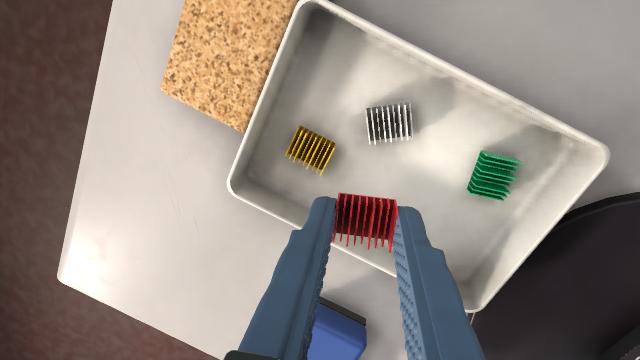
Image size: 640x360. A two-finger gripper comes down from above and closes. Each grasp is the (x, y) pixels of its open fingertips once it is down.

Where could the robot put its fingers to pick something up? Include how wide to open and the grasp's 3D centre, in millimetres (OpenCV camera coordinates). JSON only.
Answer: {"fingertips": [[479, 203], [505, 143]], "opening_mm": 44, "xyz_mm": [113, -4, 221]}

